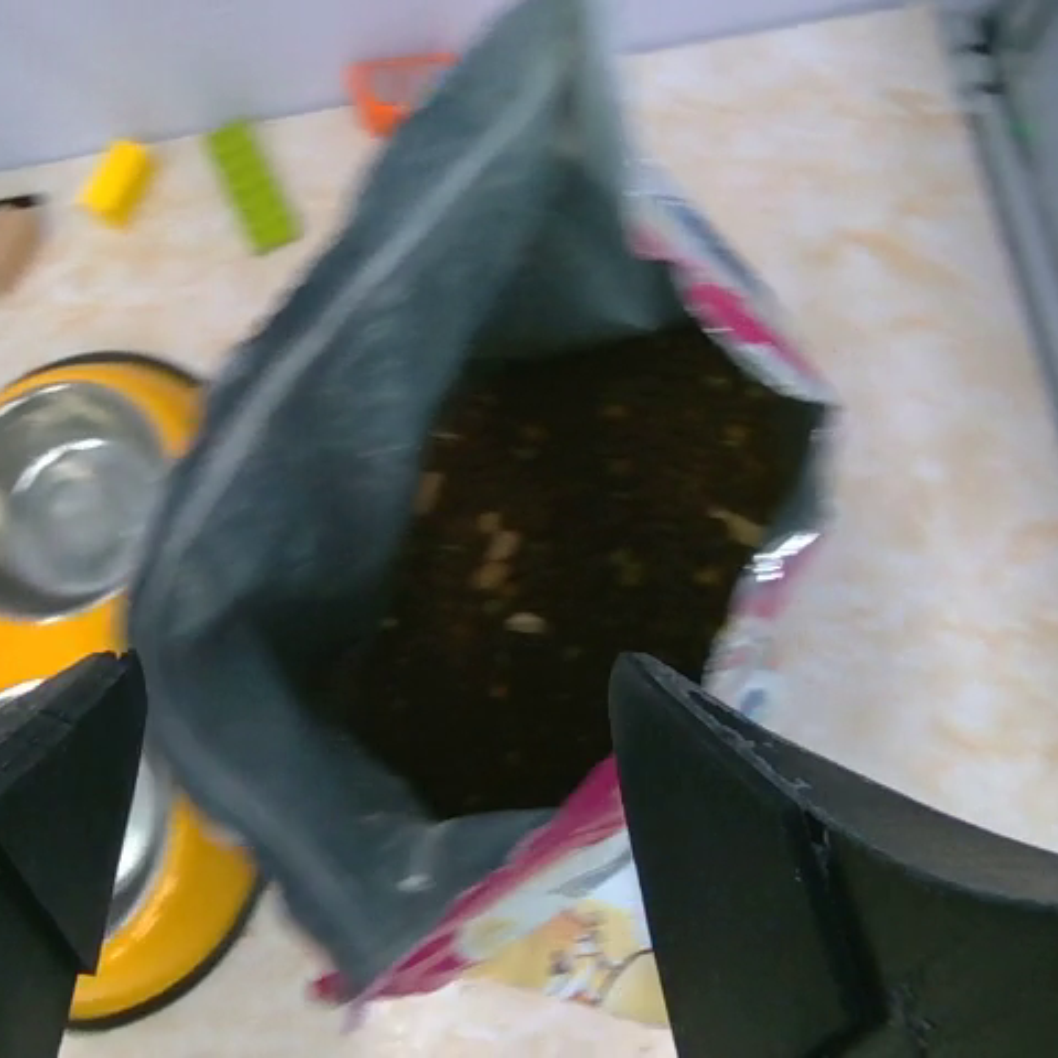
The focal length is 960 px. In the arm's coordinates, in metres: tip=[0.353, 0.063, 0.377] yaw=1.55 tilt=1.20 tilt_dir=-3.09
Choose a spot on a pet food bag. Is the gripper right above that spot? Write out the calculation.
Pet food bag: at (492, 497)
Where the gripper would land: (487, 783)
Gap right in the picture ≈ 0.005 m
Gap up in the picture ≈ 0.128 m
Picture right, in the arm's axes = (cos(yaw), sin(yaw)) = (cos(1.55), sin(1.55)) = (0.021, 1.000)
Picture up, in the arm's axes = (-sin(yaw), cos(yaw)) = (-1.000, 0.021)
Move = gap right × picture right + gap up × picture up = 0.005 × (0.021, 1.000) + 0.128 × (-1.000, 0.021) = (-0.128, 0.008) m
Target = tip + move = (0.353, 0.063) + (-0.128, 0.008) = (0.225, 0.071) m
Length of the move = √((-0.128)² + 0.008²) = 0.128 m
Lined up (within 0.02 m)? 0.128 ≥ 0.02, so no
